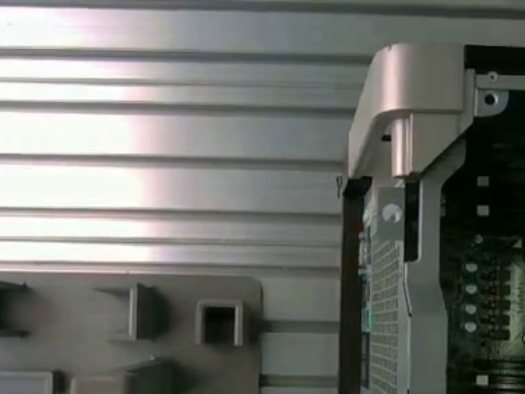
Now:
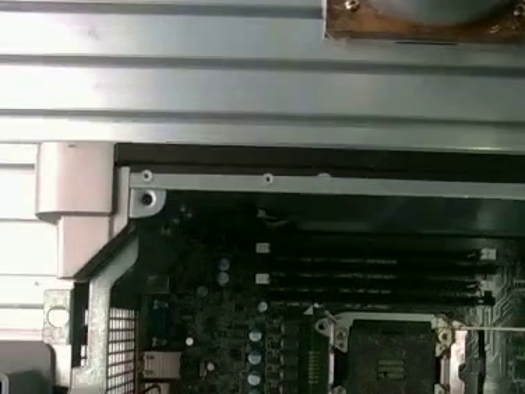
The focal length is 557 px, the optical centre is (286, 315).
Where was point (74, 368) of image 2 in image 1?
[407, 262]
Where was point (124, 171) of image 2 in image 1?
[470, 72]
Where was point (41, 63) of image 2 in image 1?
[245, 9]
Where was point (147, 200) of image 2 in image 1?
[489, 100]
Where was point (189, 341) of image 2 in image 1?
hidden
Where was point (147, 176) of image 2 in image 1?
[493, 77]
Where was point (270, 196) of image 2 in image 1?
out of view
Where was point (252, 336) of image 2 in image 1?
[468, 267]
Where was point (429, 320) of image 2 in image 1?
out of view
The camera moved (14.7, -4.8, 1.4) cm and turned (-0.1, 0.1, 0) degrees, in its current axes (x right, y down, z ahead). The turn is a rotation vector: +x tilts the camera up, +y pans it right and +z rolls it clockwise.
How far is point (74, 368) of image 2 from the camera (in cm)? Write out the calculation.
Match in image 1: (407, 262)
Lens distortion: small
With the camera's turn undone = (407, 262) rotated by (0.1, -0.1, 0) degrees = (406, 261)
Disparity in x = 406 − 74 = 332 px
Pixels from centre = 406 − 286 = 120 px
Depth = (focal length × move right − pixels from centre × move ahead) / disparity = (557 × 14.7 − 120 × 1.4) / 332 = (8187.9 − 168) / 332 = 8019.9 / 332 = 24.2 cm
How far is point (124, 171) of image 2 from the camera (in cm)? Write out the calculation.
Match in image 1: (470, 72)
Lens distortion: small
With the camera's turn undone = (470, 72) rotated by (0.1, -0.1, 0) degrees = (469, 71)
Disparity in x = 469 − 124 = 345 px
Pixels from centre = 469 − 286 = 183 px
Depth = (focal length × move right − pixels from centre × move ahead) / disparity = (557 × 14.7 − 183 × 1.4) / 345 = (8187.9 − 256.2) / 345 = 7931.7 / 345 = 23.0 cm
